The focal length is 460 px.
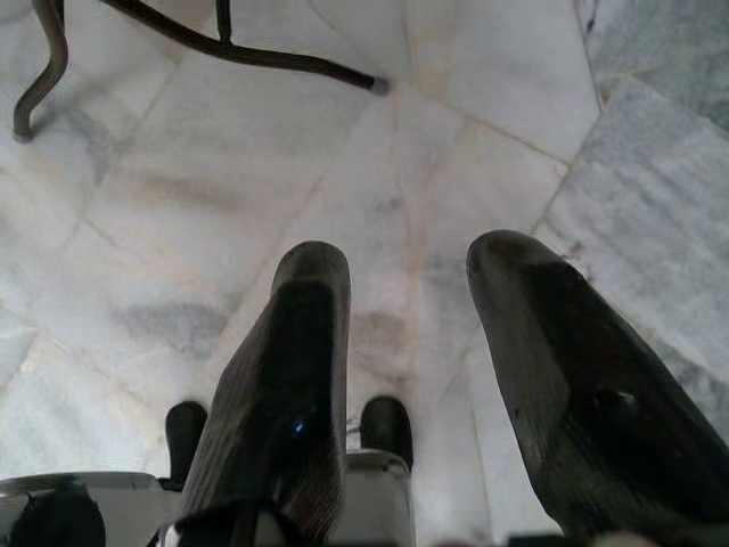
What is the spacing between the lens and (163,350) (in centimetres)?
70.6

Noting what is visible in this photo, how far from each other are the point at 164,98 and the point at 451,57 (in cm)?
47.1

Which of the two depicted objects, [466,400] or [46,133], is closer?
[466,400]

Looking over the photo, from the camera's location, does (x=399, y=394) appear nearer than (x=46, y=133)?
Yes

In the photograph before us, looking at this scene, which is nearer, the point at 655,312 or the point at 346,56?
the point at 655,312

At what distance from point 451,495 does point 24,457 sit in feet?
2.174

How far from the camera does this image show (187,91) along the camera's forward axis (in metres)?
0.752

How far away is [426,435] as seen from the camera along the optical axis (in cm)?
64.9

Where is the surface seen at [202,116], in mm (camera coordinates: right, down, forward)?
(-264, -250, 743)

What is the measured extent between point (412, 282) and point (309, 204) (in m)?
0.197

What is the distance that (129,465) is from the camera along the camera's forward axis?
0.696 meters

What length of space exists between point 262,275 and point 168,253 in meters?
0.161

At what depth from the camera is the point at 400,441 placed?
0.622m

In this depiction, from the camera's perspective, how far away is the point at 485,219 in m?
0.674

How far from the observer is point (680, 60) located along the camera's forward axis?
2.211ft

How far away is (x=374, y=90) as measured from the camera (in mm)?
712

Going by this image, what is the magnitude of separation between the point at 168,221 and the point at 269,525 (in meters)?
0.709

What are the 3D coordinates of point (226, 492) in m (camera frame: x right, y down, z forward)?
(-0.030, 0.048, 0.099)

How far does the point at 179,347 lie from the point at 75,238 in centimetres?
26.0

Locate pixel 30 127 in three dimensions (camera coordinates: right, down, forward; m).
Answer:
(-0.577, -0.248, 0.789)

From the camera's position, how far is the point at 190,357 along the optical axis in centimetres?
69.8
